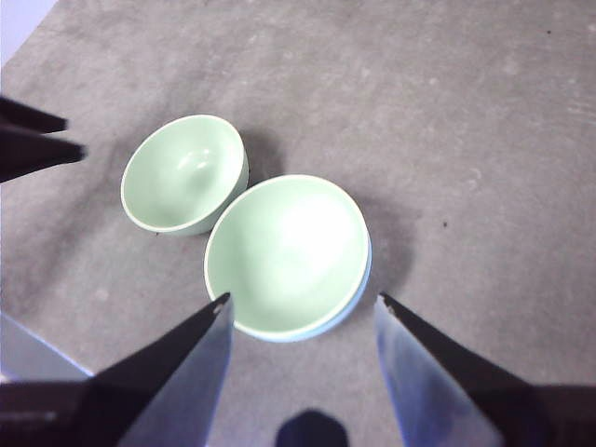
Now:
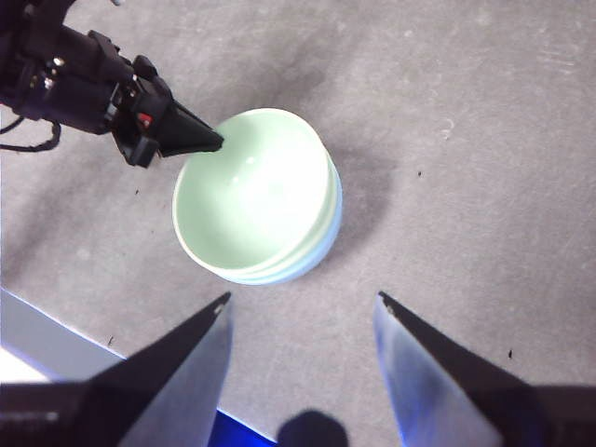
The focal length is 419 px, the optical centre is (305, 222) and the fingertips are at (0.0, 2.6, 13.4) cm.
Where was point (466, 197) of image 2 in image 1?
[494, 252]
